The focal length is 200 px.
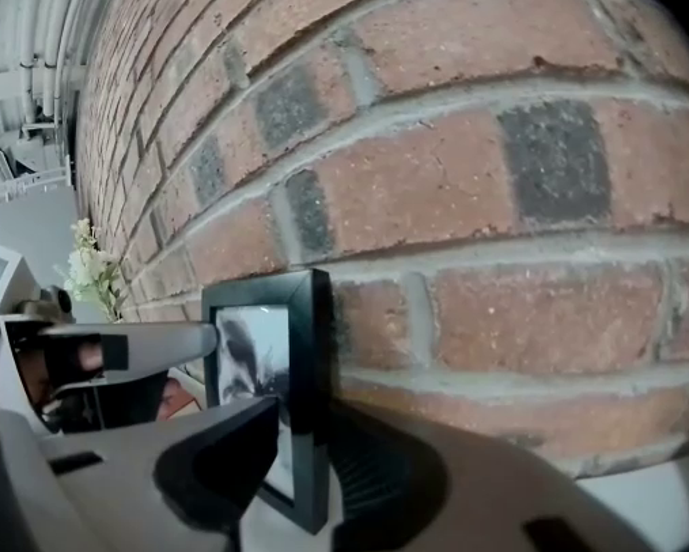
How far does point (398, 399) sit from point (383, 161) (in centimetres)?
11.6

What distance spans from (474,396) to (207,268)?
0.654 ft

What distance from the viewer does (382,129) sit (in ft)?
0.242

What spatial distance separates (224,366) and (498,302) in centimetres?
15.7

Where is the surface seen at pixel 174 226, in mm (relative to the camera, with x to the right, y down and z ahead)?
(-158, -53, 154)

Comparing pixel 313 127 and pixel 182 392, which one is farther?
pixel 182 392

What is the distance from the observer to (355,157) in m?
0.081

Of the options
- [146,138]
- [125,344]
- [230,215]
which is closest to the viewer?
[125,344]

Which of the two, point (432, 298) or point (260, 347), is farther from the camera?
point (260, 347)

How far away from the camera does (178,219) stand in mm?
147

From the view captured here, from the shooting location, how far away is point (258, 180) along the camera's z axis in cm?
10.3

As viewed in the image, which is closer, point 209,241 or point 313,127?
point 313,127

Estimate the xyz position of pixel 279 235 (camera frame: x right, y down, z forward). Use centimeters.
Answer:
(-3.5, -2.2, 10.7)

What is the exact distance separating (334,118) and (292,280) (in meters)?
0.078

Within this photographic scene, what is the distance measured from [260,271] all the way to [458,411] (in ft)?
0.453

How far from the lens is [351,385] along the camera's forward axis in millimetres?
114

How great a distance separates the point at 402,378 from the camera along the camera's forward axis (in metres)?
0.098

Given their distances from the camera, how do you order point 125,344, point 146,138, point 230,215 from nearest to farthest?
point 125,344, point 230,215, point 146,138

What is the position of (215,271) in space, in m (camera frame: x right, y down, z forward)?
(-0.101, -0.006, 0.142)

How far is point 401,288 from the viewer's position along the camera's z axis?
0.088 m

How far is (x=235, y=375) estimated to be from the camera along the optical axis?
0.364 ft

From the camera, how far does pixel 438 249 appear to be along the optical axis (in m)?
0.078

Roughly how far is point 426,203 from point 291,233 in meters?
0.065
